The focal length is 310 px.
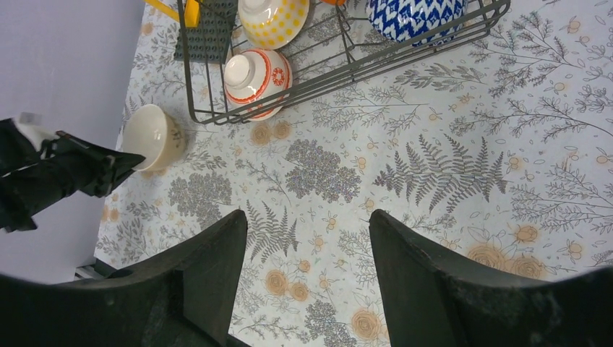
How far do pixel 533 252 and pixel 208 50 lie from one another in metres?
0.583

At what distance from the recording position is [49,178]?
405 millimetres

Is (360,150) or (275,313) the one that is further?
(275,313)

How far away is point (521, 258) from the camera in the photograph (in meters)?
0.350

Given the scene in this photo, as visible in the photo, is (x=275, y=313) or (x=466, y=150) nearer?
(x=466, y=150)

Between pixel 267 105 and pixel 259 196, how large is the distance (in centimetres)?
14.6

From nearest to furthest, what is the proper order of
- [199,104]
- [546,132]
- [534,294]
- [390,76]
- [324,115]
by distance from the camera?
[534,294] → [546,132] → [390,76] → [324,115] → [199,104]

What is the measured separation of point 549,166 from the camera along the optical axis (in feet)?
1.132

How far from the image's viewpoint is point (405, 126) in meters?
0.417

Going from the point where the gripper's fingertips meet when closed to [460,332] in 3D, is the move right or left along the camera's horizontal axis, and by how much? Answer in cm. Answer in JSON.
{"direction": "right", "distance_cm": 3.0}

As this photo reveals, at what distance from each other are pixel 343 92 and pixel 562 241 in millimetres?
322

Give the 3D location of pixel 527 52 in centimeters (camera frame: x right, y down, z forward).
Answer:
(25.5, -14.6, 36.2)

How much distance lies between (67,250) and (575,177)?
0.920 metres

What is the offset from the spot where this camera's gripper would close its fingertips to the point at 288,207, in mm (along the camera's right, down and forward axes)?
(-31, 28, 336)

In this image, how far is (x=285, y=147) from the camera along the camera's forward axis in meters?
0.495

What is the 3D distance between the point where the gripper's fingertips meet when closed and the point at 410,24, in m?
0.277

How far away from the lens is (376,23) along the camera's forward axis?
1.155ft

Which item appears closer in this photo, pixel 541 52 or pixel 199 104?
pixel 541 52

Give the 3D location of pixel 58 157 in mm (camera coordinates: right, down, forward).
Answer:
(-352, -27, 433)

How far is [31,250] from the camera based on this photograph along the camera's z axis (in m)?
0.633

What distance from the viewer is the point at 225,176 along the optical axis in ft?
1.786

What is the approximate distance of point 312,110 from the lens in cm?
47.9

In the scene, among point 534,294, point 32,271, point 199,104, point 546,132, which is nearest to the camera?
point 534,294

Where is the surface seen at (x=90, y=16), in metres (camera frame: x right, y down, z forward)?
(-0.452, -0.332, 0.638)

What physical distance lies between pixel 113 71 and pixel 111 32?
82 mm

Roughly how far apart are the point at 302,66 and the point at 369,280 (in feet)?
1.103

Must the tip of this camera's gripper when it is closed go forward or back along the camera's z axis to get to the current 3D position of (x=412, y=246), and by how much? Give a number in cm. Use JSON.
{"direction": "back", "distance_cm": 5.4}
